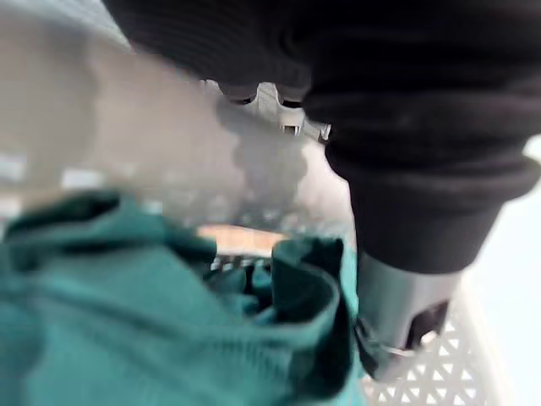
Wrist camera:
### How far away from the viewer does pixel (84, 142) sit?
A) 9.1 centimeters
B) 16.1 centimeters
A)

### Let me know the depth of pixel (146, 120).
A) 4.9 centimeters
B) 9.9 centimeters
B)

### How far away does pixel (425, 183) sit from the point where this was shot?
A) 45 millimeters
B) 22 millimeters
A)

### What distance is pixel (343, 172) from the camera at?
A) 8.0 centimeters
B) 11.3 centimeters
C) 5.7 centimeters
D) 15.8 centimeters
C)

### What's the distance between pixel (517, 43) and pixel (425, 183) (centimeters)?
2.3 centimeters

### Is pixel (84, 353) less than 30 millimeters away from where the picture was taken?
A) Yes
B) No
B)

